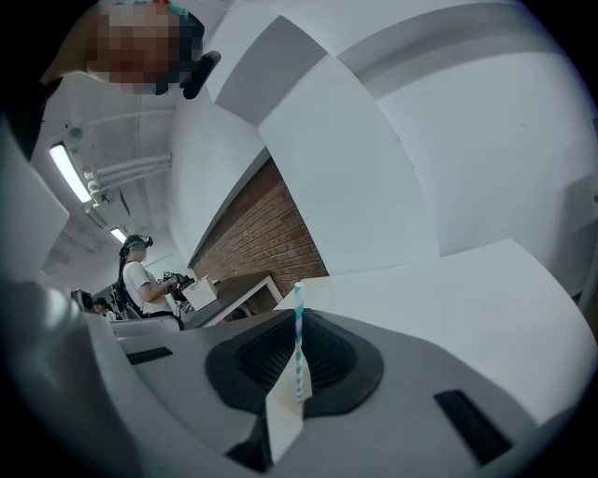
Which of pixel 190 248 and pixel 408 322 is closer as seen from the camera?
pixel 408 322

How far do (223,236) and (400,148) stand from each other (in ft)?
5.430

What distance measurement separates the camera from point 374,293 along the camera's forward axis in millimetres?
358

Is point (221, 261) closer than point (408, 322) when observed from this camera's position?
No

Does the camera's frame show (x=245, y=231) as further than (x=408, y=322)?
Yes

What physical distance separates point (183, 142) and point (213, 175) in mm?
850

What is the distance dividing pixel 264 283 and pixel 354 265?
82.7 cm

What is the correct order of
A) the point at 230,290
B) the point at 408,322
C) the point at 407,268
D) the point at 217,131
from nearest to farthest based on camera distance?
the point at 408,322, the point at 407,268, the point at 217,131, the point at 230,290

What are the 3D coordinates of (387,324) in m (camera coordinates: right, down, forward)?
(0.189, 0.188, 0.251)

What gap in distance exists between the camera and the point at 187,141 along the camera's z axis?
1.025 m

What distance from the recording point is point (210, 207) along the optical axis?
1119mm

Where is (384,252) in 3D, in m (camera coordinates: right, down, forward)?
(0.268, 0.046, 0.411)

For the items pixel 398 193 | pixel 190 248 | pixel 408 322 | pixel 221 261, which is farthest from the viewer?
pixel 190 248

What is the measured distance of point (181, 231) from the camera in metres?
2.285

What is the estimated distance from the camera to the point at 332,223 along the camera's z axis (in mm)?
482

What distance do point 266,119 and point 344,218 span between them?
49.6cm

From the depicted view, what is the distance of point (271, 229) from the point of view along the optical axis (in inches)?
38.14

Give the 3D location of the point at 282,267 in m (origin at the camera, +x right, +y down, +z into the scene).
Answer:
(-0.135, 0.224, 1.057)

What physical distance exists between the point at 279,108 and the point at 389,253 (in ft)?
2.090

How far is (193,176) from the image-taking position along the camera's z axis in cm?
114.1

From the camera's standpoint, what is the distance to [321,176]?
0.438 metres

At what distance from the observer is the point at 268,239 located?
1031mm

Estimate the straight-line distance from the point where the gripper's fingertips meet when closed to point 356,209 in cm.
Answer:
38.4

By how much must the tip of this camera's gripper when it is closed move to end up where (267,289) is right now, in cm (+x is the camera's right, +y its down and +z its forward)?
(-31.5, 45.9, 122.3)

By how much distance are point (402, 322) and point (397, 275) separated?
0.548 feet

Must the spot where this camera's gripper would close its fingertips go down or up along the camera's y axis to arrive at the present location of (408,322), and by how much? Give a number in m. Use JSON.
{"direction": "down", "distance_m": 0.122}

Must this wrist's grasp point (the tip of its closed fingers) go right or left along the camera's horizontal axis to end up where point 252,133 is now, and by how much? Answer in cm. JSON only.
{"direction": "left", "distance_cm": 22.9}
